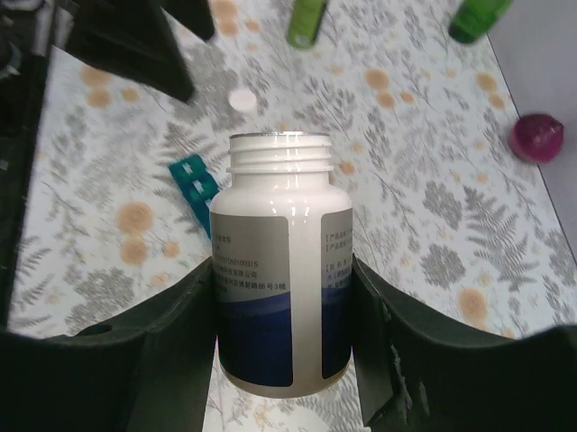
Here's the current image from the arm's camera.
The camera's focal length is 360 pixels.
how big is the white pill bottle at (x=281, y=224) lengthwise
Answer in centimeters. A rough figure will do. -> 8 cm
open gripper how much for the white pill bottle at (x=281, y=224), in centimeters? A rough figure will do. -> 5 cm
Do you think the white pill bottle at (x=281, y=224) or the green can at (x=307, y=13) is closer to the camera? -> The white pill bottle
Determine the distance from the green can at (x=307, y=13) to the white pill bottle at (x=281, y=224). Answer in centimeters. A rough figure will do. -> 48 cm
